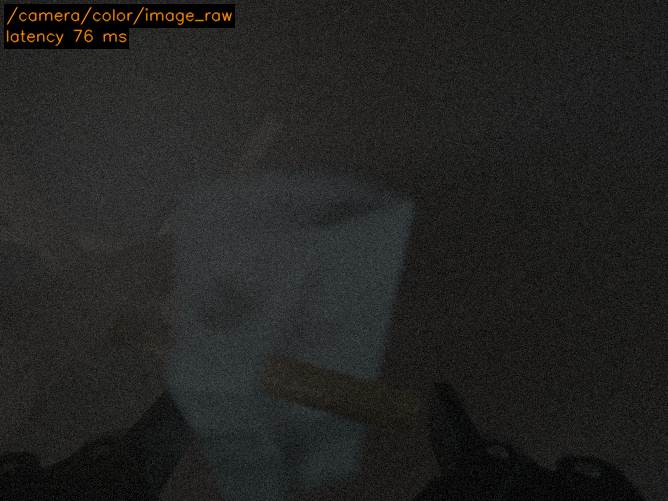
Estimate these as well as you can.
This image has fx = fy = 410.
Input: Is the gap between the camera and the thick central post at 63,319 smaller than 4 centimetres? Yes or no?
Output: no
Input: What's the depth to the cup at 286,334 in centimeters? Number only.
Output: 11.0
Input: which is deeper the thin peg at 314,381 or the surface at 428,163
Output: surface at 428,163
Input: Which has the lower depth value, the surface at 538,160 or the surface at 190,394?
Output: surface at 190,394
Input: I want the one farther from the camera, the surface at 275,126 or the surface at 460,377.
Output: surface at 460,377
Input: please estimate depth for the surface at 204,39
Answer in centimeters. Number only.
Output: 32.9
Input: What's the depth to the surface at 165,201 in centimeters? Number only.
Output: 34.5
